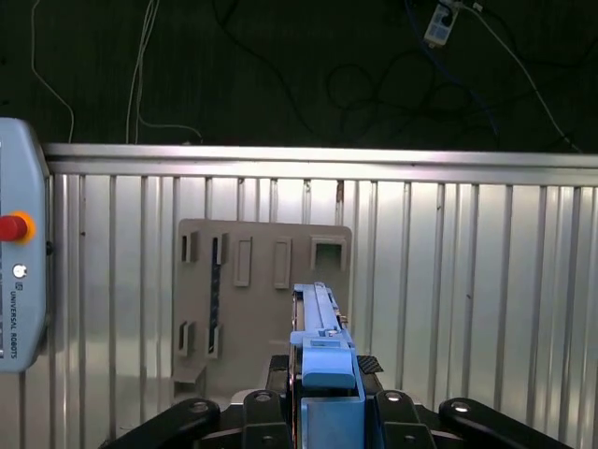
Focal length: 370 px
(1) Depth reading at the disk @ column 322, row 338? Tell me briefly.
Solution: About 14.9 cm from the camera.
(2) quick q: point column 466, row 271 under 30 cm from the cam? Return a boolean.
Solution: False
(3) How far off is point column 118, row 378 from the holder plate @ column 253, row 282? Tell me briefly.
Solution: Estimated: 21.8 cm.
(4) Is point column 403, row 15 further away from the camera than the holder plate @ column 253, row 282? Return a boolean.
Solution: True
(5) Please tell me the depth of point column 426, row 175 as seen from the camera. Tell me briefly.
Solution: It's about 43.6 cm away.
